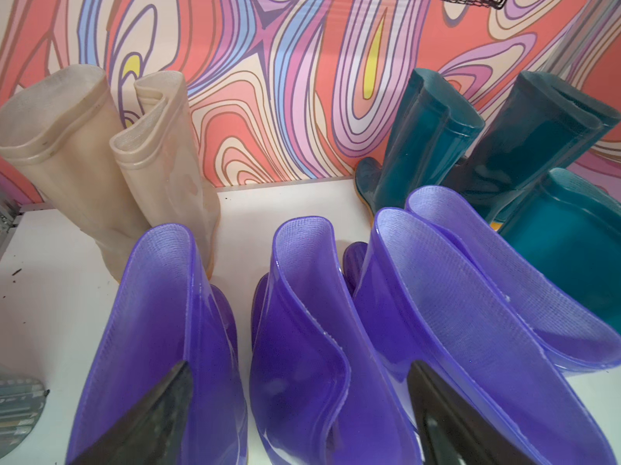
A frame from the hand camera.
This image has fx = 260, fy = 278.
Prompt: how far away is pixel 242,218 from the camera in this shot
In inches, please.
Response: 21.3 inches

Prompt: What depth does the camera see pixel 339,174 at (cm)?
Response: 70.3 centimeters

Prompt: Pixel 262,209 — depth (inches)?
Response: 22.2 inches

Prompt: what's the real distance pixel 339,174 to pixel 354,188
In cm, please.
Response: 7.5 centimeters

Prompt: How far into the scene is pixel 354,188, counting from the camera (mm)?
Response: 651 millimeters

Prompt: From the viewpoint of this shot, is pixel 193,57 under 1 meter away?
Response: yes

